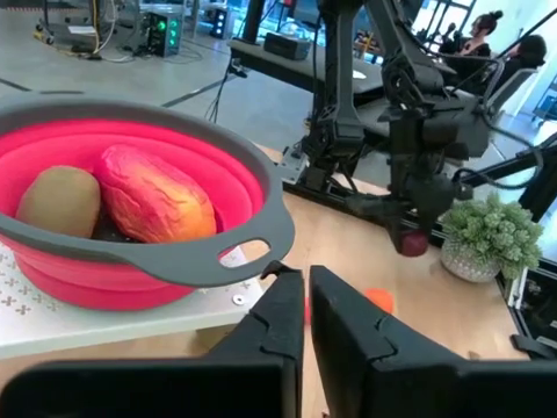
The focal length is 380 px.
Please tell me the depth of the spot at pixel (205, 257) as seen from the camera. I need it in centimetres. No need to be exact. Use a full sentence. The camera is separated from the spot at pixel (205, 257) by 18 cm.
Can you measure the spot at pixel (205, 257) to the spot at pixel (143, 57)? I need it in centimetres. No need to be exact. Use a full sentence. Between the spot at pixel (205, 257) and the spot at pixel (143, 57), the distance is 489 cm.
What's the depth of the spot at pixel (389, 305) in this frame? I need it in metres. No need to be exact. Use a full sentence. The spot at pixel (389, 305) sits 0.48 m from the camera.
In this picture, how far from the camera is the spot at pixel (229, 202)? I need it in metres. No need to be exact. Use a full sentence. The spot at pixel (229, 202) is at a depth of 0.30 m.
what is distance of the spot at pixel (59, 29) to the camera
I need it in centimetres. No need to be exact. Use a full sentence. In this image, the depth of the spot at pixel (59, 29) is roughly 413 cm.
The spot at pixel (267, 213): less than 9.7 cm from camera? No
